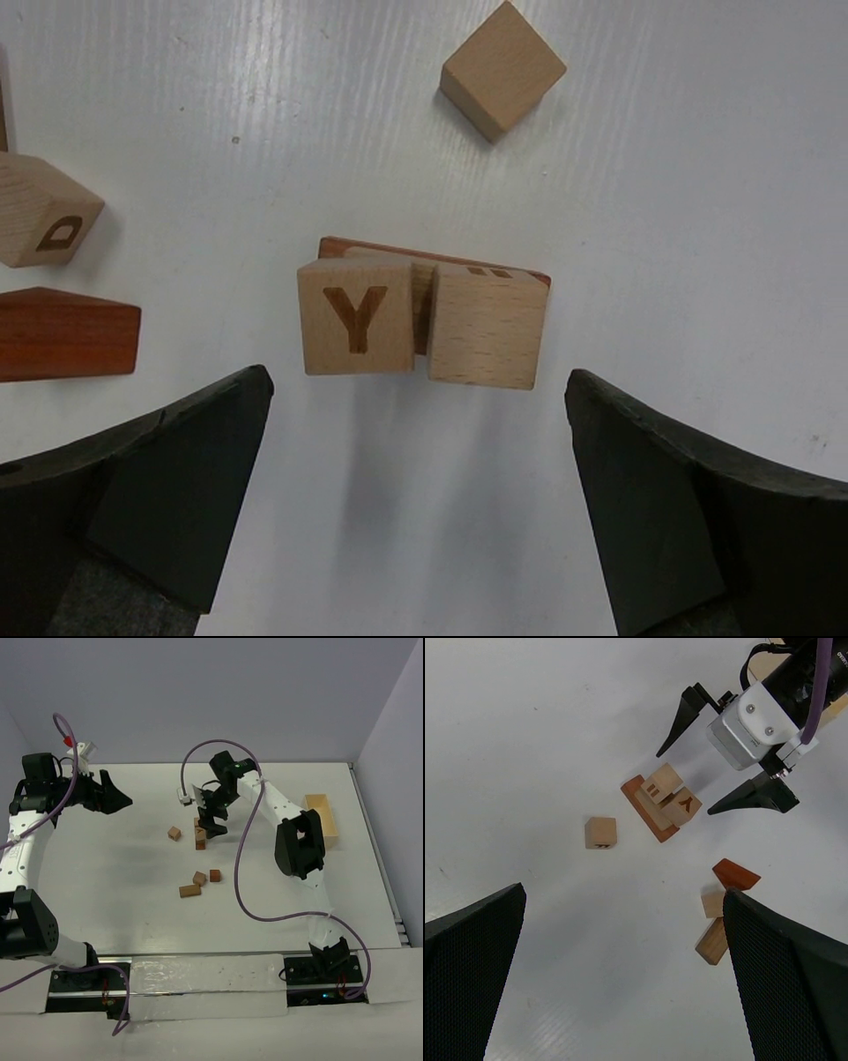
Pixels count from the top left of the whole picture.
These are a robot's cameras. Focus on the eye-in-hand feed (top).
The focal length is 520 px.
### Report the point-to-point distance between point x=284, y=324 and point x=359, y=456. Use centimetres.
6.6 centimeters

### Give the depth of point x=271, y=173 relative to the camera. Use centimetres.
20.4 centimeters

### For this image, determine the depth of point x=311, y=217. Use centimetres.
20.7 centimeters

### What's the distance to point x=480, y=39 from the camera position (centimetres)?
16.9 centimeters

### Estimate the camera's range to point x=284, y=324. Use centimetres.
21.5 centimeters

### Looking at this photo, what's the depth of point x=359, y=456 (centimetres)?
22.7 centimeters

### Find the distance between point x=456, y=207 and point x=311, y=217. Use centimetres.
5.8 centimeters

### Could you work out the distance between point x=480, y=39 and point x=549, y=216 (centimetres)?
7.1 centimeters

